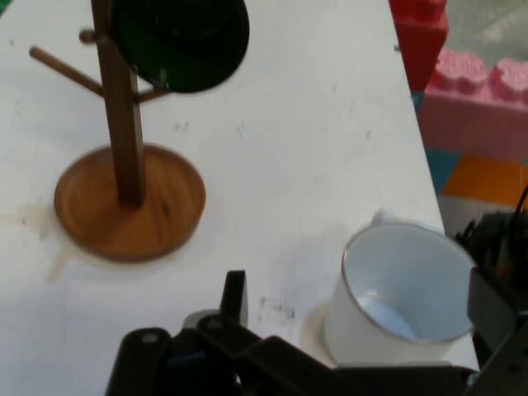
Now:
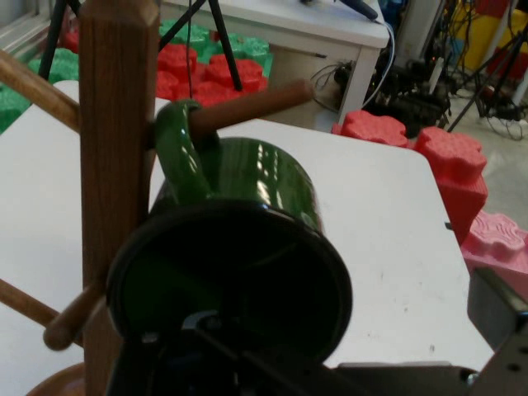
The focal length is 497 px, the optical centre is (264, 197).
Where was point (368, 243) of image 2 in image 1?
[326, 66]
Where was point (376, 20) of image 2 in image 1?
out of view
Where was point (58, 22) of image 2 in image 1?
out of view
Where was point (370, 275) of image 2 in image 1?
[325, 88]
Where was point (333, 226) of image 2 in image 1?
[297, 55]
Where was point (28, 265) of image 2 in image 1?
[55, 92]
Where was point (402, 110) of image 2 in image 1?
out of view
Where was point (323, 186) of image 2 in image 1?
[291, 24]
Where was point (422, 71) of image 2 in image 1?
out of view
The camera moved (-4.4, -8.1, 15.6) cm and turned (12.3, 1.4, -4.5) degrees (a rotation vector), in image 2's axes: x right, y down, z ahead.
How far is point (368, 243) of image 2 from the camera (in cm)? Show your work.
Same point in image 1: (326, 66)
Lens distortion: small
Without the rotation = (326, 66) rotated by (-12.3, -1.4, 4.5) degrees = (318, 180)
Parallax in y = 180 - 243 = -63 px
Pixels from centre = 180 - 197 = -17 px
Depth = (focal length * move down - pixels from centre * move ahead) / parallax = (497 * (-8.1) - (-17) * 15.6) / (-63) = (-4025.7 - (-265.2)) / (-63) = -3760.5 / (-63) = 59.7 cm
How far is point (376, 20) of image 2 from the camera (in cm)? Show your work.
Same point in image 1: out of view, so can't triangulate
Depth ≈ 137.4 cm
